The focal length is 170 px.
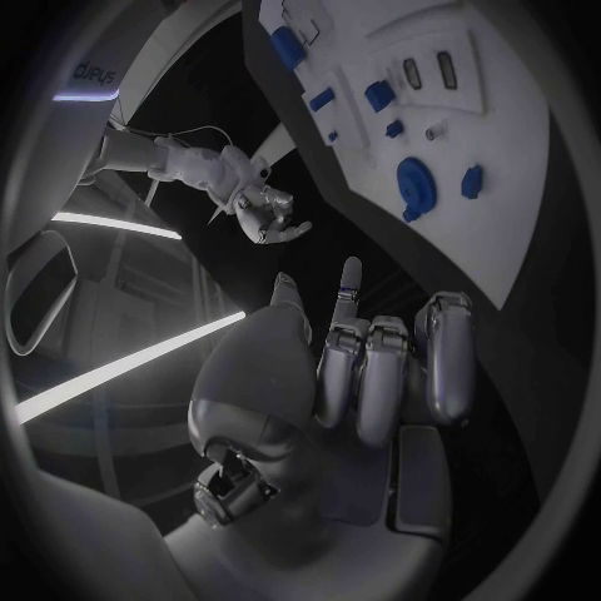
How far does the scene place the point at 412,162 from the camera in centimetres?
14.9

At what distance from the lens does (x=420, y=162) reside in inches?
5.70
